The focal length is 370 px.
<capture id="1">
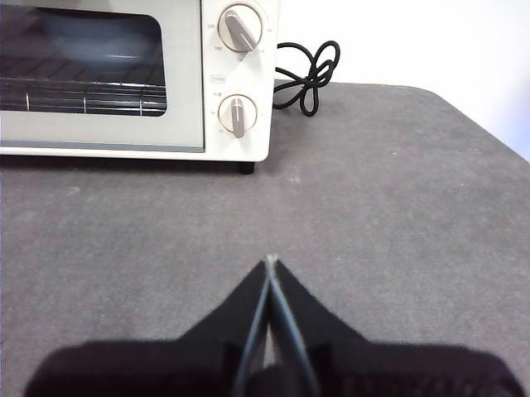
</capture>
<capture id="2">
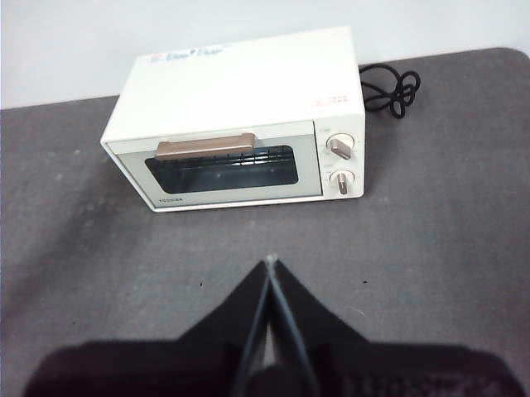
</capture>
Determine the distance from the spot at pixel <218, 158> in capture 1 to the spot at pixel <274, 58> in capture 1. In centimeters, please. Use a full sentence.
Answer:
The Euclidean distance from the spot at pixel <218, 158> in capture 1 to the spot at pixel <274, 58> in capture 1 measures 11.3 cm.
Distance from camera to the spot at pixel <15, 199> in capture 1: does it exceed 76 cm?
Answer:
Nope
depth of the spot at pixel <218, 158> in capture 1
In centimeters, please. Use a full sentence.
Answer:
As far as I can tell, the spot at pixel <218, 158> in capture 1 is 38.0 cm from the camera.
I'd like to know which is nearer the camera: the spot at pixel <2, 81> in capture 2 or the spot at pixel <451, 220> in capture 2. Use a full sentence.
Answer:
From the camera's viewpoint, the closer of the spot at pixel <2, 81> in capture 2 and the spot at pixel <451, 220> in capture 2 is the spot at pixel <451, 220> in capture 2.
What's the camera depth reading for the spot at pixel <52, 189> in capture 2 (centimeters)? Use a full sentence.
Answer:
The camera sees the spot at pixel <52, 189> in capture 2 at a depth of 76.4 cm.
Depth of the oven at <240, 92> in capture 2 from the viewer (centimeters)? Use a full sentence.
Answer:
The camera sees the oven at <240, 92> in capture 2 at a depth of 52.0 cm.
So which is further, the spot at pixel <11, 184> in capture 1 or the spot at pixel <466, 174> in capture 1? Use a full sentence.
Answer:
Of the spot at pixel <11, 184> in capture 1 and the spot at pixel <466, 174> in capture 1, the more remote from the camera is the spot at pixel <466, 174> in capture 1.
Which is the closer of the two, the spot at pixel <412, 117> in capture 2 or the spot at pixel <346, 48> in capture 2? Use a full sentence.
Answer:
Depth-wise, of the spot at pixel <412, 117> in capture 2 and the spot at pixel <346, 48> in capture 2, the nearer is the spot at pixel <346, 48> in capture 2.
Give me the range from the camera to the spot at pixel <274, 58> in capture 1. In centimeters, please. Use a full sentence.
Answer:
Measured from the camera, the spot at pixel <274, 58> in capture 1 is 33.0 cm away.
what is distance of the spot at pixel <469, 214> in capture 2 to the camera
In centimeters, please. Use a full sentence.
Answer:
The camera sees the spot at pixel <469, 214> in capture 2 at a depth of 57.8 cm.
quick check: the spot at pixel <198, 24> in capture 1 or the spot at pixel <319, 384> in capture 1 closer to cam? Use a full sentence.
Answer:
Looking at the spot at pixel <198, 24> in capture 1 and the spot at pixel <319, 384> in capture 1, what sits nearer the lens is the spot at pixel <319, 384> in capture 1.
